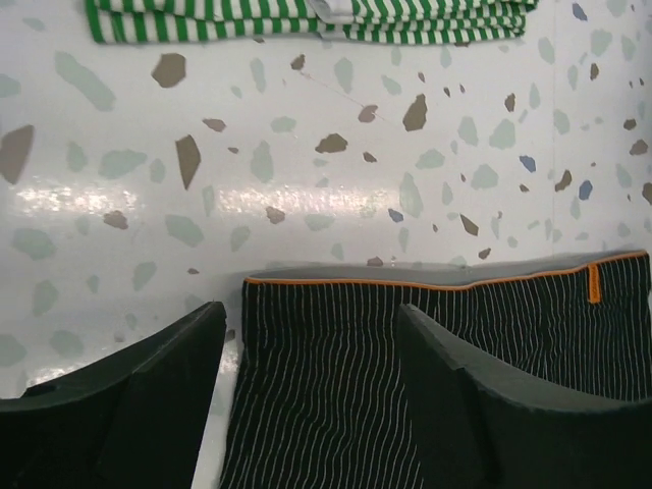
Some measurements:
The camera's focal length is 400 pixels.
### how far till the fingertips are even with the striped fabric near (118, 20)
About 11.9 centimeters

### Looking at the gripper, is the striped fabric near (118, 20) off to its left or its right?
Left

